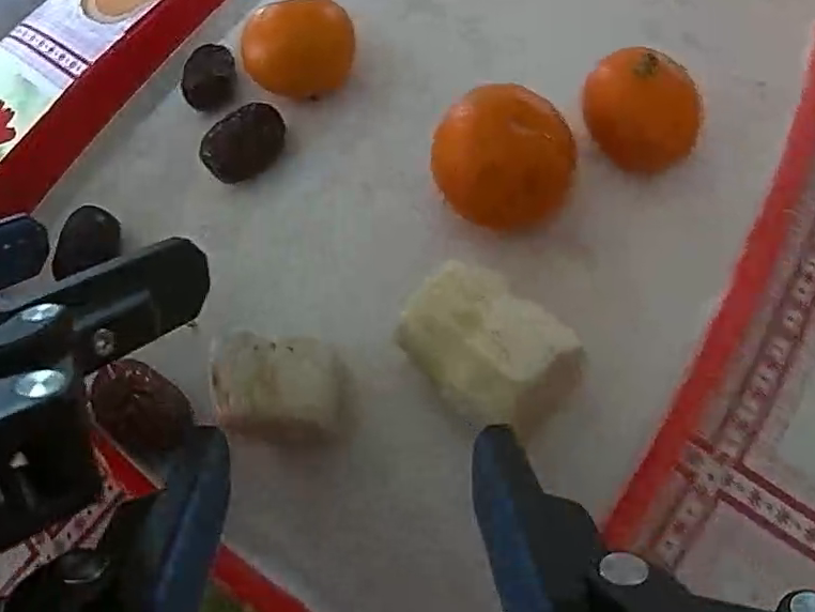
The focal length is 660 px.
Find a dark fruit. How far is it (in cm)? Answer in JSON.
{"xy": [245, 141], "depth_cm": 18.8}
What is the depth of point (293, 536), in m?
0.15
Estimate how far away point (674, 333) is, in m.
0.15
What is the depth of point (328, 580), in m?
0.14
